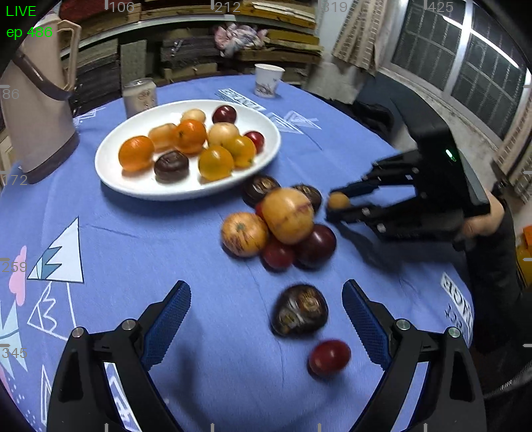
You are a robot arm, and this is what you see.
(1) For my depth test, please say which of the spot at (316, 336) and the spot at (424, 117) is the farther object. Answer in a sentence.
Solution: The spot at (316, 336) sits farther back.
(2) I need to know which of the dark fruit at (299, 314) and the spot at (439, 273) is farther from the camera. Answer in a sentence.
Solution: My answer is the spot at (439, 273).
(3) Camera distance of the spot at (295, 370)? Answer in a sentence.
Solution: The camera is 12.7 cm from the spot at (295, 370).
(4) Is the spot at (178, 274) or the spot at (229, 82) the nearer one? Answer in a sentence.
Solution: The spot at (178, 274) is closest.
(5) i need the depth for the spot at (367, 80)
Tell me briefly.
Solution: About 105.9 cm from the camera.
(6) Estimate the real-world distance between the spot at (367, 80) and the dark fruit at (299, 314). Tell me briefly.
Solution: Roughly 159.9 cm.
